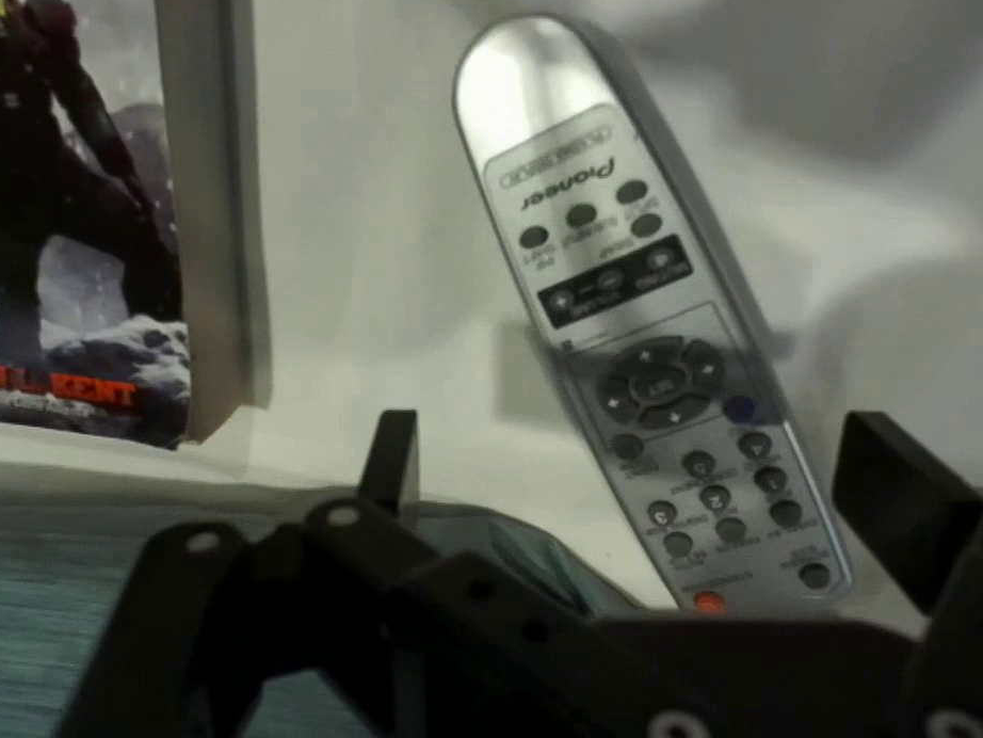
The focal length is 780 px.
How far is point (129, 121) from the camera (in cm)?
17.6
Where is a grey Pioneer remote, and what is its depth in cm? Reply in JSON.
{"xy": [621, 259], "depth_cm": 17.7}
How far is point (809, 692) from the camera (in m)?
0.084
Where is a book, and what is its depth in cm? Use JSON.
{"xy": [14, 110], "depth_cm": 17.9}
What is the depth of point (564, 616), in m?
0.087
